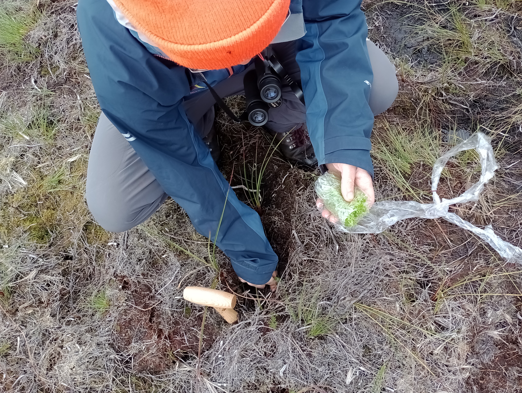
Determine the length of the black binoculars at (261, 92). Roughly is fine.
15 centimetres
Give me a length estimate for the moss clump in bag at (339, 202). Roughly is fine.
12 centimetres
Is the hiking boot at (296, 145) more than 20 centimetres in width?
No
